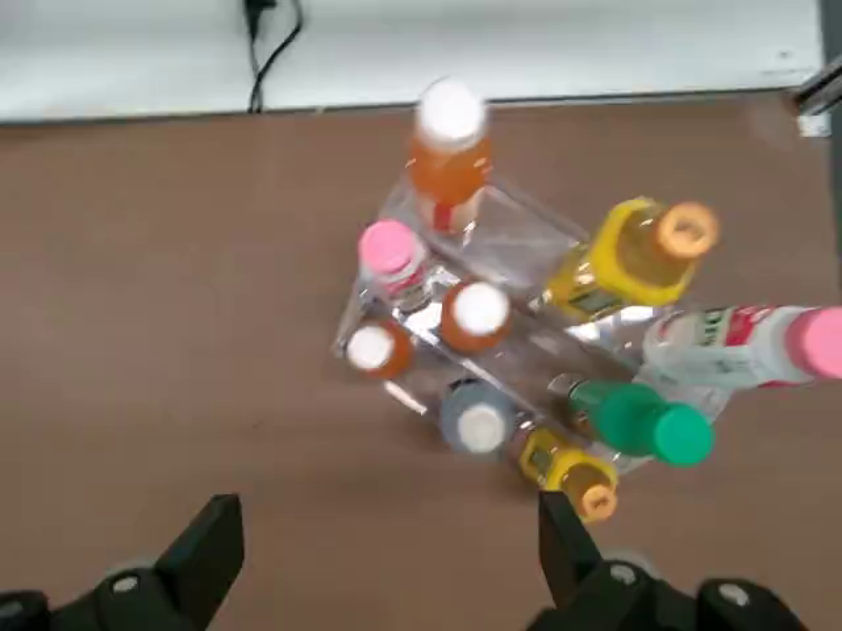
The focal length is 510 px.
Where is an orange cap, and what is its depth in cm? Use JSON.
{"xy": [688, 226], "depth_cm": 27.1}
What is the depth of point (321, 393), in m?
0.67
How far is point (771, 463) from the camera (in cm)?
64.1
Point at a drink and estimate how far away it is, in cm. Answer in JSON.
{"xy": [451, 147], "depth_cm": 30.3}
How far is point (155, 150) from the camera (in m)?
0.70
